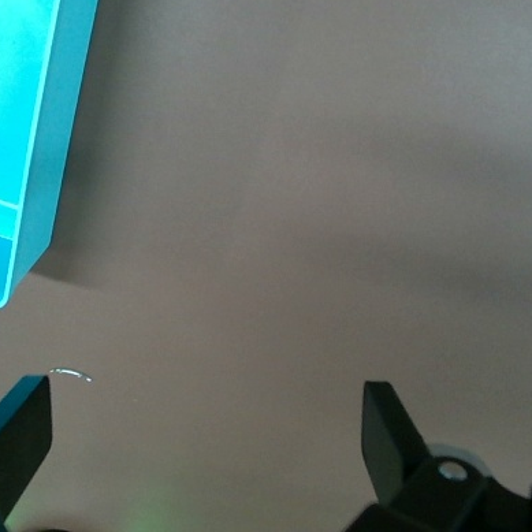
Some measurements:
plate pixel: Can't see any plate
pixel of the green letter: Not in the image
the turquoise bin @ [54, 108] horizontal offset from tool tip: 133 mm left
